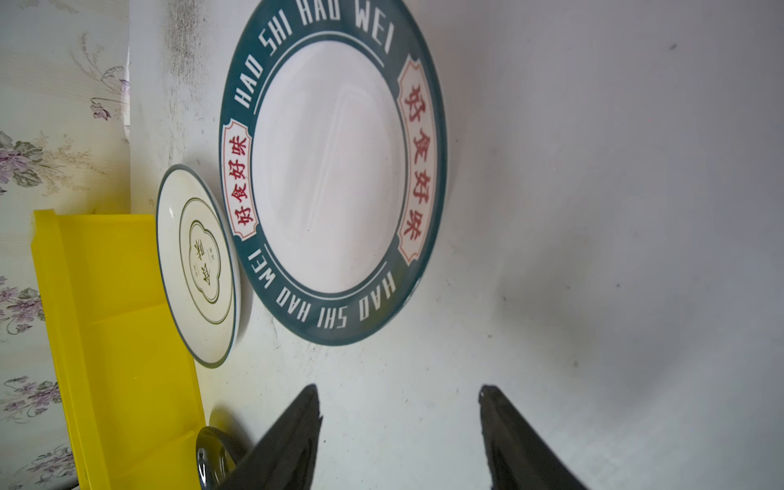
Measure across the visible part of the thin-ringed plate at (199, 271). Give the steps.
Actual size ~ 17.7 cm
Opposite edges: (175, 165), (221, 364)
Apparent size = sqrt((221 - 175)**2 + (364 - 165)**2) = 204 px
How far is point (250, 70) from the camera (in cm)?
17.5
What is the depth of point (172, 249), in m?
0.31
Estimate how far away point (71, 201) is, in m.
0.41
